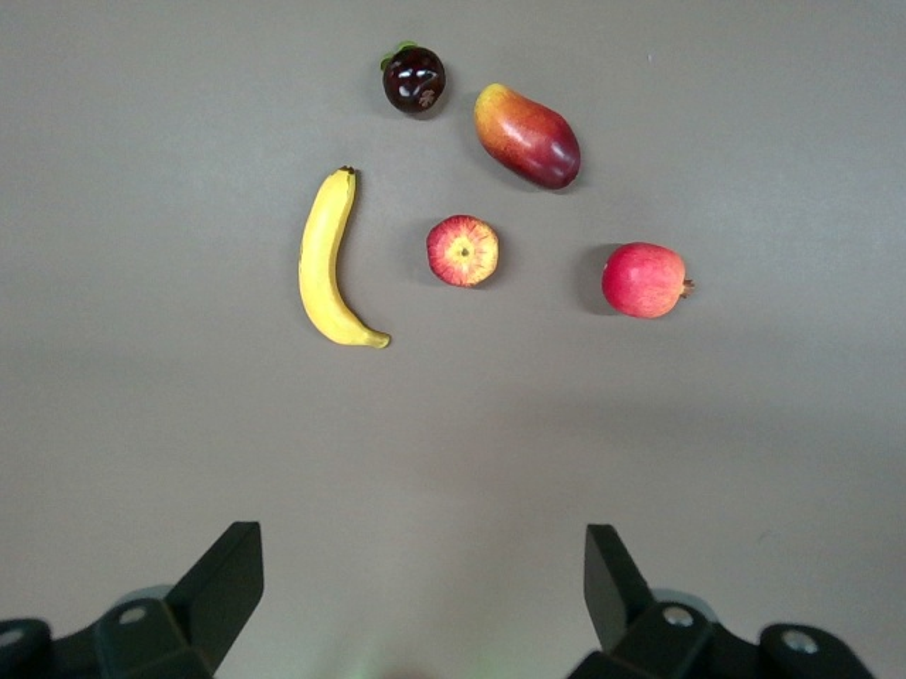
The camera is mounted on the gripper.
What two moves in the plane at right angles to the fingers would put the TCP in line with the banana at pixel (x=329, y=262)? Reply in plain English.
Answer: That's 124 mm left and 113 mm up.
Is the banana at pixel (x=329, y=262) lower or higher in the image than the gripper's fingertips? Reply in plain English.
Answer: In the image, the banana at pixel (x=329, y=262) appears higher than the gripper's fingertips.
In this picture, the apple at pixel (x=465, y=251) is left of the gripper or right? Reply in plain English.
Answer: Right, that's it.
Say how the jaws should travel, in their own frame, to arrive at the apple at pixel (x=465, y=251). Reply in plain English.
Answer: The gripper should go 17 mm right, 121 mm up and 379 mm forward.
